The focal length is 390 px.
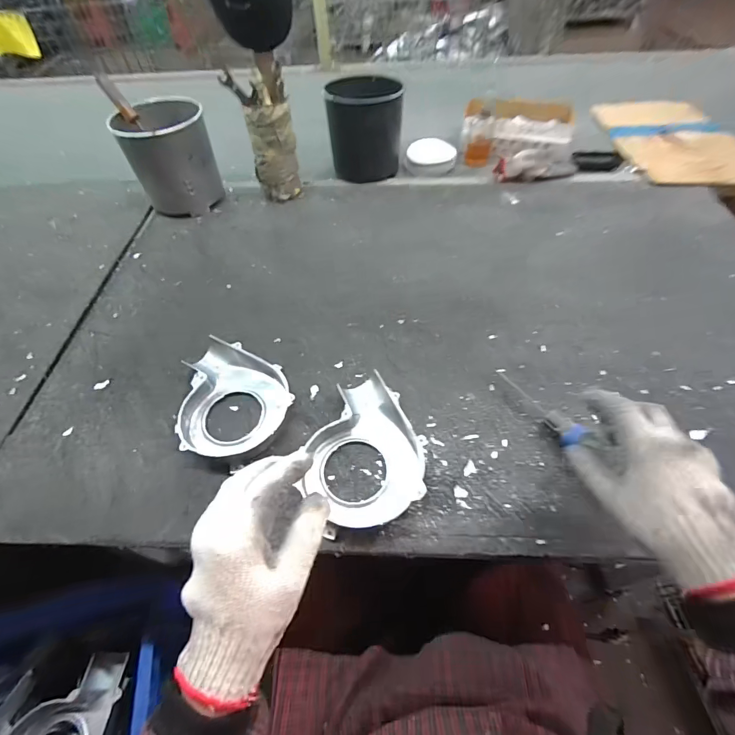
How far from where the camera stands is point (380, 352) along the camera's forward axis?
1.991 ft

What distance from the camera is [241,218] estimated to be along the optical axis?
2.784 ft

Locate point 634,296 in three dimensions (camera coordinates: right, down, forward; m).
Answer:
(0.453, -0.120, 0.659)

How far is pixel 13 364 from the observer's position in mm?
621

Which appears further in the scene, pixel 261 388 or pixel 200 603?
pixel 261 388

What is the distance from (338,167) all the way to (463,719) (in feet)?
3.309

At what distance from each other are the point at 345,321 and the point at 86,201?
2.397 ft

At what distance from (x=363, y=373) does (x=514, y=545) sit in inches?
11.62

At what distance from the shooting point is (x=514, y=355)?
0.602 m

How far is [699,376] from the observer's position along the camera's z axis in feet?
1.877

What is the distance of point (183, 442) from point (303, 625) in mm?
324

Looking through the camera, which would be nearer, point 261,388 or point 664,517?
point 664,517

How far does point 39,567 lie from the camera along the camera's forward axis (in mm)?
690

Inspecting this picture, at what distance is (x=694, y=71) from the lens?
148.9cm

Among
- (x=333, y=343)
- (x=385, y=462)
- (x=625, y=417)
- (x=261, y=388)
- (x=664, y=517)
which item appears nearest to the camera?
(x=664, y=517)

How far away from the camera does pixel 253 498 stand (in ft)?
0.943

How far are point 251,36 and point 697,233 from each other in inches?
35.86

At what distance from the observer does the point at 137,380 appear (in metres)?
0.590

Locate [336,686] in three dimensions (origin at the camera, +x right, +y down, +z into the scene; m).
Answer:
(-0.037, 0.387, 0.471)

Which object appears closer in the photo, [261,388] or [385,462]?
[385,462]

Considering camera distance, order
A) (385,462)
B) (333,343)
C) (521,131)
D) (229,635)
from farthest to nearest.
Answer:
(521,131), (333,343), (385,462), (229,635)

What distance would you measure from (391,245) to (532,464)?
482 mm

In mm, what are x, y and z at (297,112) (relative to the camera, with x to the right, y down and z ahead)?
(-212, -776, 1179)
